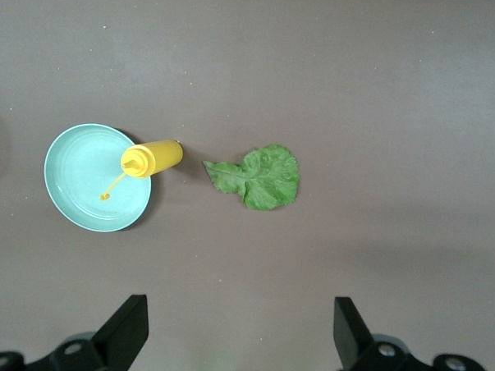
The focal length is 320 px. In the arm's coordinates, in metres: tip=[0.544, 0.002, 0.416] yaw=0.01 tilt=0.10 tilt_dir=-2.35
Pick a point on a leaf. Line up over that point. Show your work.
Leaf: pixel (265, 179)
Where the gripper would land: (272, 180)
Offset right in the image ≈ -0.011 m
Offset up in the image ≈ 0.002 m
Image right, in the arm's axes = (cos(yaw), sin(yaw)) = (cos(0.01), sin(0.01)) = (1.000, 0.010)
Image up, in the arm's axes = (-sin(yaw), cos(yaw)) = (-0.010, 1.000)
Move = offset right × image right + offset up × image up = -0.011 × (1.000, 0.010) + 0.002 × (-0.010, 1.000) = (-0.011, 0.002) m
Goal = tip + move = (0.544, 0.002) + (-0.011, 0.002) = (0.533, 0.004) m
Distance to move = √((-0.011)² + 0.002²) = 0.011 m
Already lined up (within 0.02 m)? 0.011 < 0.02, so yes
